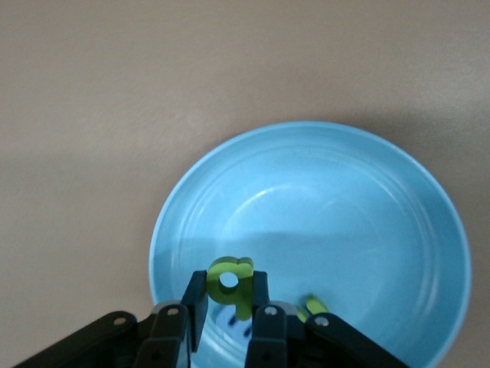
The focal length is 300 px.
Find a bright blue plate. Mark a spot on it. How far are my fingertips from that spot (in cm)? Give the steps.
Where the fingertips would meet: pixel (228, 299), depth: about 16.4 cm
Bright blue plate: pixel (334, 212), depth: about 19.9 cm
Forward = object depth - fingertip depth = 19.9 - 16.4 = 3.5 cm
Right of the fingertips: about 6.8 cm
Down from the fingertips: about -4.5 cm
Distance = sqrt(forward^2 + right^2 + down^2) = sqrt(3.5^2 + 6.8^2 + (-4.5)^2) = 8.9 cm
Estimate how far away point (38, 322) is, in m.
0.243
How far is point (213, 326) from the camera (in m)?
0.218
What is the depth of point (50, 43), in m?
0.203
